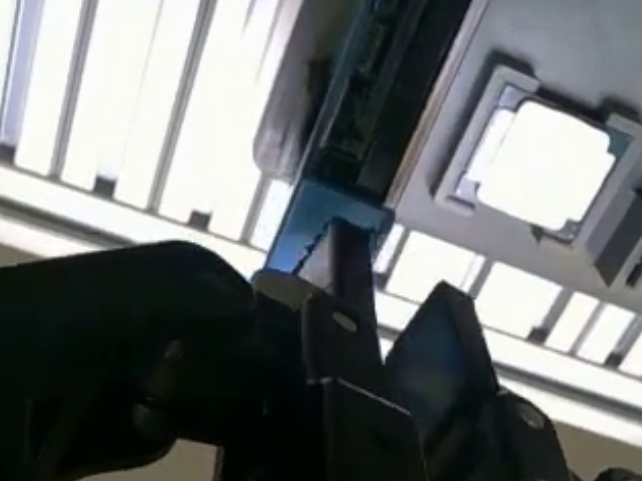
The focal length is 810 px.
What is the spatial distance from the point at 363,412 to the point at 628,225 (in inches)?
9.52

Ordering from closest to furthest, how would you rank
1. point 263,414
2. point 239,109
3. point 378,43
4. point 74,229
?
point 263,414 < point 378,43 < point 239,109 < point 74,229

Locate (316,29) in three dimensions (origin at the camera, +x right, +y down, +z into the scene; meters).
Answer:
(-0.001, -0.074, 0.295)

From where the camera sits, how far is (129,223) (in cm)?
34.1

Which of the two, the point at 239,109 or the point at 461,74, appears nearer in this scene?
the point at 461,74

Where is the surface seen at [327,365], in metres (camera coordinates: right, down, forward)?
(0.001, 0.017, 0.108)

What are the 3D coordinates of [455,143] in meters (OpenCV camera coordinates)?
(0.051, -0.036, 0.306)

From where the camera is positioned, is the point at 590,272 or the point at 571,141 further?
the point at 590,272

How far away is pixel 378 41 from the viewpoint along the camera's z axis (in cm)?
15.3

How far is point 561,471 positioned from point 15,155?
0.278 metres

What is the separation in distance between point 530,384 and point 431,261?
3.18 inches

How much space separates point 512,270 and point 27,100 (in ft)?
0.673

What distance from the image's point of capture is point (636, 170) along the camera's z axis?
310 mm

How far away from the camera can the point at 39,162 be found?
332mm

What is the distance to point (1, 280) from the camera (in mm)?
96

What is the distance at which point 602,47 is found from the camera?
292mm

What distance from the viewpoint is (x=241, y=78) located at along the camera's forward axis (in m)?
0.313

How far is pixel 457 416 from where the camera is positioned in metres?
0.125

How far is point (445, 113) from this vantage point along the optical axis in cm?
30.2

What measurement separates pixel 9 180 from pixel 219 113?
9.2 cm

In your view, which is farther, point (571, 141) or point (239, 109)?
point (239, 109)

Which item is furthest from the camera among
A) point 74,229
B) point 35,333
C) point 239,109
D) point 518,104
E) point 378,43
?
point 74,229

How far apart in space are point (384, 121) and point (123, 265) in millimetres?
68
